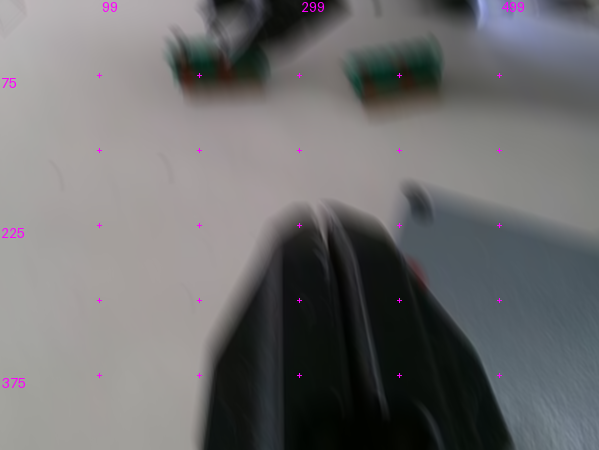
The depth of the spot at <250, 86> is 27.7 cm.
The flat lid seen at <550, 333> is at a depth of 15.1 cm.
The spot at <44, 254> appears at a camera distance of 21.3 cm.
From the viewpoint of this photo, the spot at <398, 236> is 16.3 cm away.
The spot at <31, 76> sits 27.2 cm from the camera.
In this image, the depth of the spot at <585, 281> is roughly 16.2 cm.
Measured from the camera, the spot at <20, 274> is 20.8 cm away.
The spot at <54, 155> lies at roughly 24.3 cm from the camera.
